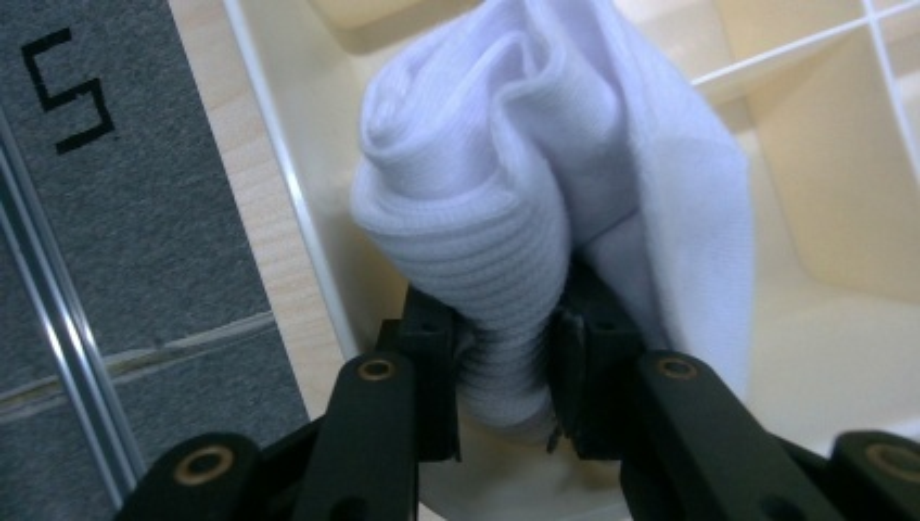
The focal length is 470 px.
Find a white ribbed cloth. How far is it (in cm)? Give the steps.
Location: (550, 150)
Opposite edges: (439, 298), (723, 131)
Span in the image = sqrt((723 - 439)^2 + (298 - 131)^2) = 329 px
True span: about 5.7 cm
Distance from the camera = focal length * true span / span in the image = 470 * 5.7 / 329 = 8.1 cm
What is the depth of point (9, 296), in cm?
84.7
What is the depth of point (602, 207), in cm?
8.7
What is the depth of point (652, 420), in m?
0.064
